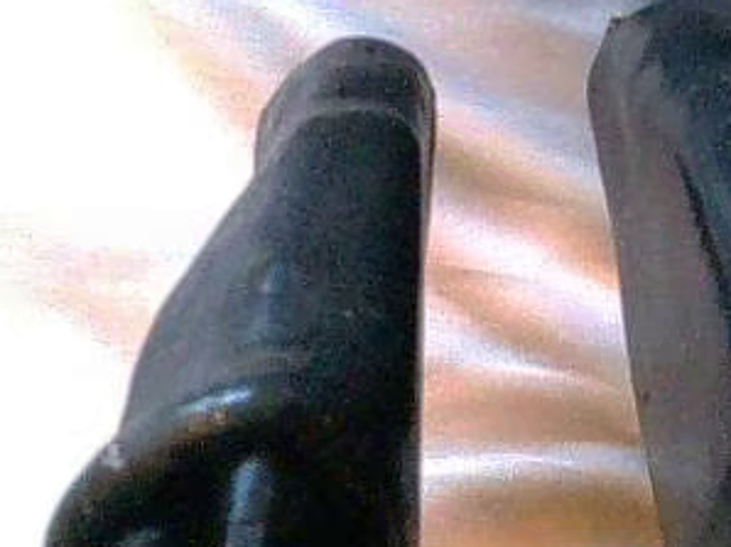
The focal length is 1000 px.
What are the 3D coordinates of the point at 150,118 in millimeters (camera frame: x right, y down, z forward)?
(-35, -26, 167)

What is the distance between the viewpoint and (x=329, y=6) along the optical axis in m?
0.186

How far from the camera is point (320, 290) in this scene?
6.3cm

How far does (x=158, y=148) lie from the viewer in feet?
0.535

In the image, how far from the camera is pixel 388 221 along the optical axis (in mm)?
67

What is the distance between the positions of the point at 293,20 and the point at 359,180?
12.0 centimetres

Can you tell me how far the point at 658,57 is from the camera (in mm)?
81

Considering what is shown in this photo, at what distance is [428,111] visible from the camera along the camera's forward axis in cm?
8.9

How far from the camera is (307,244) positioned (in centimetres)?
6.5

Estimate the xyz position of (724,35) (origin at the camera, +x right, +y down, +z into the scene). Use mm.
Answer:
(32, -21, 83)

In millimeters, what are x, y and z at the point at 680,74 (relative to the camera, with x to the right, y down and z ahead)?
(25, -16, 77)

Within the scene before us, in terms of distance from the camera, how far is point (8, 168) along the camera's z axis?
0.161 m

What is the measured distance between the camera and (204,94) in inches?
6.68
